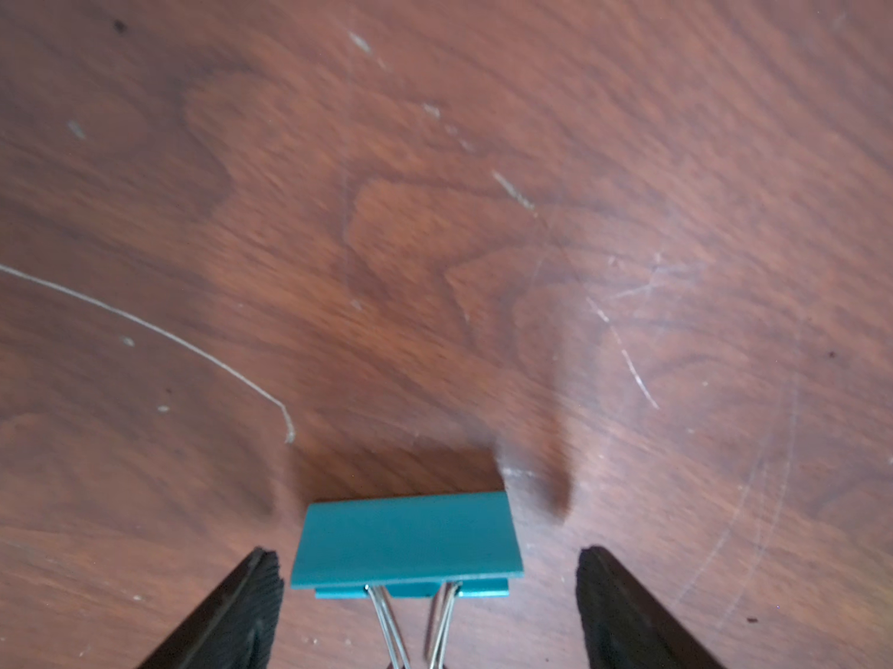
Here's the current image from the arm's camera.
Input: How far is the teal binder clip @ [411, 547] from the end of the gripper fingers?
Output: The gap is 1.1cm.
